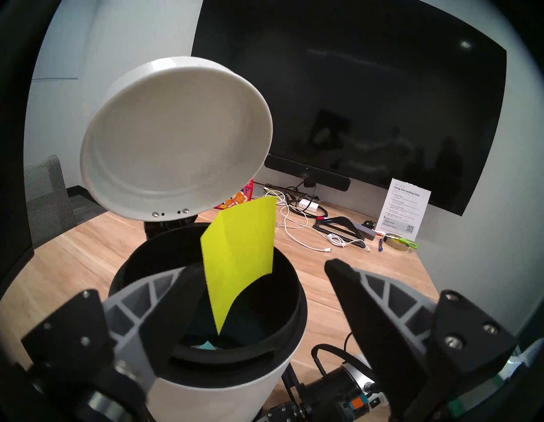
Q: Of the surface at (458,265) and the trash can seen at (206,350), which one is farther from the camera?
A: the surface at (458,265)
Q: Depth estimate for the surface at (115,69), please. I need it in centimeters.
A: 138.0 cm
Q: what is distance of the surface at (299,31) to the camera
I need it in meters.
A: 0.870 m
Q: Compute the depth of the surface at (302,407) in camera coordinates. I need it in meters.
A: 0.206 m
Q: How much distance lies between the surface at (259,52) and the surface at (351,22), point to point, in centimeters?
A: 46.1 cm
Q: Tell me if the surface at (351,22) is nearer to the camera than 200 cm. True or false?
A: true
